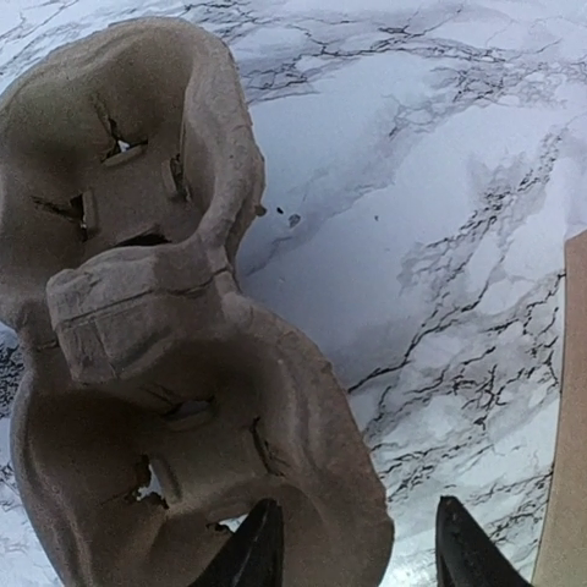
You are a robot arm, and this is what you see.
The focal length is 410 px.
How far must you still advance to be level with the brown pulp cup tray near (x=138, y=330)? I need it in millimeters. The approach-axis offset between the TCP and the brown pulp cup tray near (x=138, y=330) is 23 mm.
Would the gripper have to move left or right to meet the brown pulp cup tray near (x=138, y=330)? Horizontally, the brown pulp cup tray near (x=138, y=330) is offset from the gripper to the left.
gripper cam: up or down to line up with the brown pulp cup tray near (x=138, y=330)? For pointing at the brown pulp cup tray near (x=138, y=330), the required shift in the wrist image is up.
